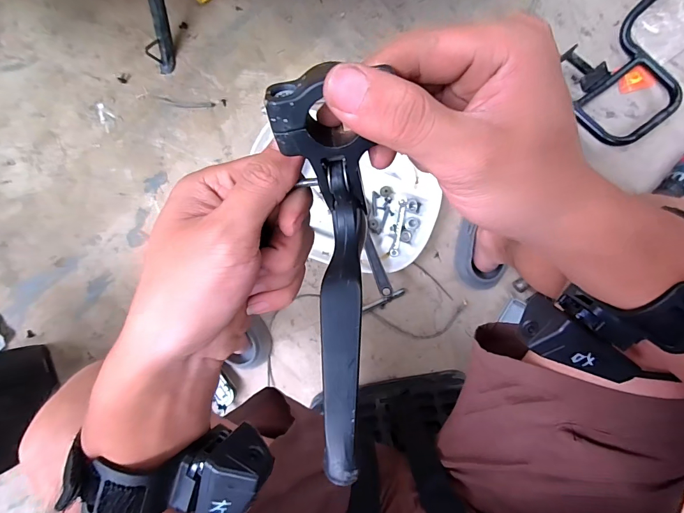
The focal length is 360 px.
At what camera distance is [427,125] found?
122 millimetres

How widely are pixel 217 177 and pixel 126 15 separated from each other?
795 mm

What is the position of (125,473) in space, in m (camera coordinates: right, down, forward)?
(-0.107, 0.107, 0.177)

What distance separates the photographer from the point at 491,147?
0.128 meters

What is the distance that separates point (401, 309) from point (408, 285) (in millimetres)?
47

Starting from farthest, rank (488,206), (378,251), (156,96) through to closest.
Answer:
1. (156,96)
2. (378,251)
3. (488,206)

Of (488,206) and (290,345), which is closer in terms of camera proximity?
(488,206)

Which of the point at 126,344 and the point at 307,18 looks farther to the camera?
the point at 307,18

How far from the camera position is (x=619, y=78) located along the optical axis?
0.668 meters

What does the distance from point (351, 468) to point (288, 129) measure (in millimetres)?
129

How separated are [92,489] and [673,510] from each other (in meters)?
0.399

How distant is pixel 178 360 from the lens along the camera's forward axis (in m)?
0.168

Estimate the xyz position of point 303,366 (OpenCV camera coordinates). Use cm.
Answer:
(-7.3, 20.8, 67.5)

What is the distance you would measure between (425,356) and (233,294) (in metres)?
0.593

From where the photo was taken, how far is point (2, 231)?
0.694 metres

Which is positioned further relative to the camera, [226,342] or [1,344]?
[1,344]

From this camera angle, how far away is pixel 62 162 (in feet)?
2.307

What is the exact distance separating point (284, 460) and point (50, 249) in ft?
2.202

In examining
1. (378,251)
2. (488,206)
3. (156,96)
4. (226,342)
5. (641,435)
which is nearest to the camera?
(488,206)

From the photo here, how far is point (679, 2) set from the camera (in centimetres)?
66.4

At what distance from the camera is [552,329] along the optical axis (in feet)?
0.662

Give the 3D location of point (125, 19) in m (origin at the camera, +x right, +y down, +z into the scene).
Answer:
(-0.434, -0.475, 0.716)

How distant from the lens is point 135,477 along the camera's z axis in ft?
0.581
